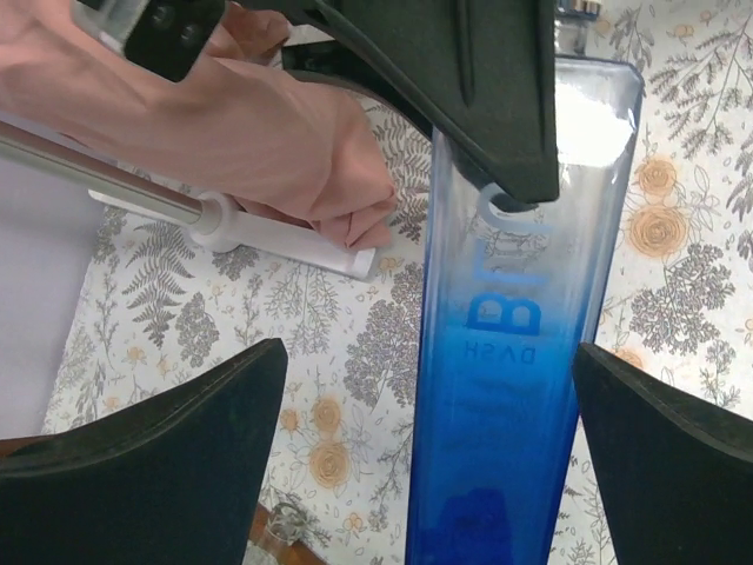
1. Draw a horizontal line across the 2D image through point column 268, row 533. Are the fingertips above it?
yes
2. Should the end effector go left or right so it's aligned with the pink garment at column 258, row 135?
left
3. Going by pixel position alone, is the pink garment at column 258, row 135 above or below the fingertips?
above
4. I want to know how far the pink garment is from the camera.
11.6in
